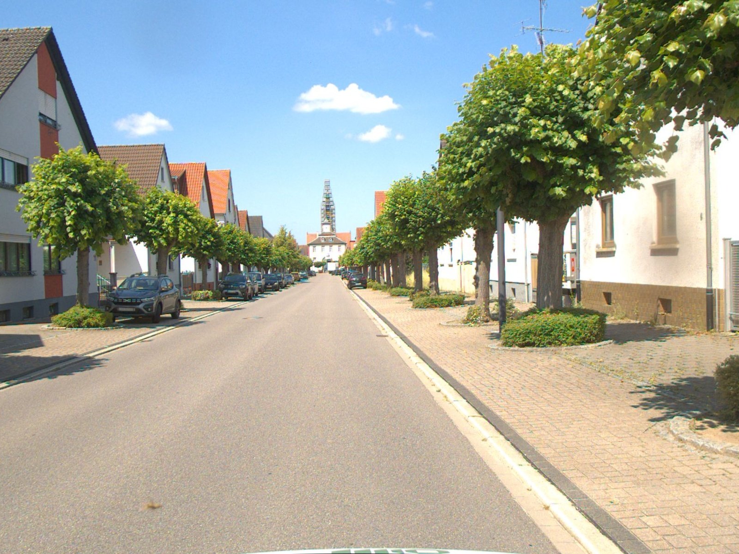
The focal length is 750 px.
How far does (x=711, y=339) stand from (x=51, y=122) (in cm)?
2464

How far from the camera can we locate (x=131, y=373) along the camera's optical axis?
11.9m

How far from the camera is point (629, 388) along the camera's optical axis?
9056 mm

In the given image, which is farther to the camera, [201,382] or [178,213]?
[178,213]

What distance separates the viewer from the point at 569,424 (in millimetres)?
7279

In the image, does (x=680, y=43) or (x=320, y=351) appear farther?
(x=320, y=351)

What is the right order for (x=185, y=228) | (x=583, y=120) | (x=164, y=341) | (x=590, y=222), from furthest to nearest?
(x=185, y=228), (x=590, y=222), (x=164, y=341), (x=583, y=120)

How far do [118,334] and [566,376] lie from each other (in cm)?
1361

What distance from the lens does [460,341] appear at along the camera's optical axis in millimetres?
15495

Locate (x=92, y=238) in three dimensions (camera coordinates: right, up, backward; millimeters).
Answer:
(-8374, 1096, -22291)

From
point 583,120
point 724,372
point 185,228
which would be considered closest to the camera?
point 724,372

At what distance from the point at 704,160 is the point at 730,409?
8.95m

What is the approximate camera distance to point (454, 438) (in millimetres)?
7012

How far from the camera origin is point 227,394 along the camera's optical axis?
9.45 metres

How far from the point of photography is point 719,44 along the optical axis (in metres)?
5.41

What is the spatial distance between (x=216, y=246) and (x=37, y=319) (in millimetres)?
19116

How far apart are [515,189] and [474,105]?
2133 mm

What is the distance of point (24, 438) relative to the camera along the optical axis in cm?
722

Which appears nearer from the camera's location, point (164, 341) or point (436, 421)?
point (436, 421)

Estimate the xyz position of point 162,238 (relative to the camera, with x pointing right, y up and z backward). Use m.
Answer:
(-8.84, 1.57, -31.66)

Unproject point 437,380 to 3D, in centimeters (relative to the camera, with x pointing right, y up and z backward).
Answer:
(97, -142, -1076)

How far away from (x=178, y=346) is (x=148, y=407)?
7812 mm

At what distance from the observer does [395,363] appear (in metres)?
12.7
